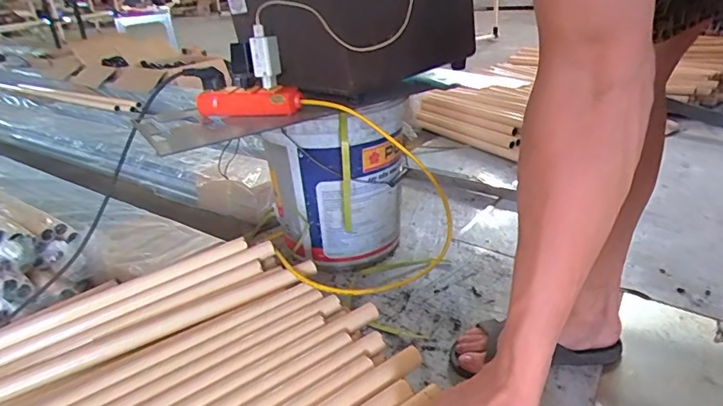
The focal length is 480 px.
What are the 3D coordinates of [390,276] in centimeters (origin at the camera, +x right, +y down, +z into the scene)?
(5.6, 14.1, 91.8)

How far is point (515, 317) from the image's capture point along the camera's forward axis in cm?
38.3

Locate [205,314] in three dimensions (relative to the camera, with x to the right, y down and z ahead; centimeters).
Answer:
(-23.8, 17.0, 72.4)

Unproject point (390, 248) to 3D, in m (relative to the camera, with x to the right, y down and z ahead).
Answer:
(0.061, 0.096, 1.002)

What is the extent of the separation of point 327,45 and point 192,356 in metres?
0.479

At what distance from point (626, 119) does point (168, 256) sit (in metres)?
0.766

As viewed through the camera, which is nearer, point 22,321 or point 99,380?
point 99,380

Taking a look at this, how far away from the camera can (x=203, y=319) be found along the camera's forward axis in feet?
2.348

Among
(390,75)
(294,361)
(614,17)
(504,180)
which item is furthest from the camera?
(504,180)

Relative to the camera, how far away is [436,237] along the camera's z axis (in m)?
1.050

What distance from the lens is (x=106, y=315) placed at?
0.725 metres

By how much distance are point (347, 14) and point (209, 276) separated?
466 millimetres

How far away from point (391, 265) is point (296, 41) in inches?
18.45

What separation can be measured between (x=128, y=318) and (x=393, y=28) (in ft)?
1.932

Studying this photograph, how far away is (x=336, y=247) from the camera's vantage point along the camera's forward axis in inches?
35.89

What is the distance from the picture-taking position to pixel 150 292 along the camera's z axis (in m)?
0.753

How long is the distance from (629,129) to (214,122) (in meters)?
0.582

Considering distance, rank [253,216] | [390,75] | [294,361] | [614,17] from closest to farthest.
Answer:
1. [614,17]
2. [294,361]
3. [390,75]
4. [253,216]

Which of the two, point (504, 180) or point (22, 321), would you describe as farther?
point (504, 180)

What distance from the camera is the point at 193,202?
49.05 inches

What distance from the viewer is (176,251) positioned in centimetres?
87.5

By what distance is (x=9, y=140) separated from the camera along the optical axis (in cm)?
165.2

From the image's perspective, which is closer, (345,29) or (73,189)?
(345,29)
